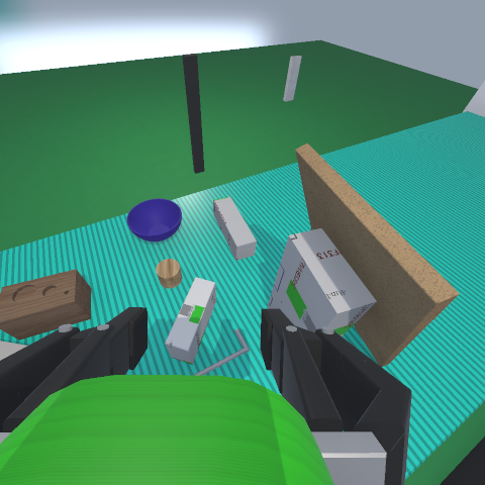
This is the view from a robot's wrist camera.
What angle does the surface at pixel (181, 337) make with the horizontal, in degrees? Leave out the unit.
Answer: 0
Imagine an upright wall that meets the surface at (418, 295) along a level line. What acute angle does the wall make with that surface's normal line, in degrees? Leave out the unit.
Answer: 66
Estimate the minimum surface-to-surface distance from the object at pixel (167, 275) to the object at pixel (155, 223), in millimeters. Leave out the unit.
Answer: 41
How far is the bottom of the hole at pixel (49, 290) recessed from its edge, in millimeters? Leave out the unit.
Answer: 6
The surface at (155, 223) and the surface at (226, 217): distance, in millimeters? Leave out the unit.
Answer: 137
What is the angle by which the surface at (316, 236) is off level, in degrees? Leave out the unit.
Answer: 0
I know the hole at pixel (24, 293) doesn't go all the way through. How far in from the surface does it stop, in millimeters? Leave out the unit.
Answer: 5
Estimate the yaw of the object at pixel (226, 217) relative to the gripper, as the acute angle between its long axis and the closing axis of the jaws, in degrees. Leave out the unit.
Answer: 69
